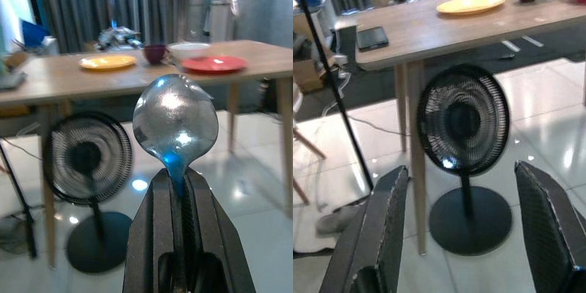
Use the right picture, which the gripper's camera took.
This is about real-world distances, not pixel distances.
**Distance from the point at column 463, row 84 to the point at column 433, row 101?**
10 cm

**Is the point at column 433, row 101 in excess of 140 cm from the lens?**
no

**Estimate the distance from the camera to the point at column 463, row 84.**
82 cm

**Work out how far the point at column 421, row 163 is from the camera's viewpoint.**
87 cm

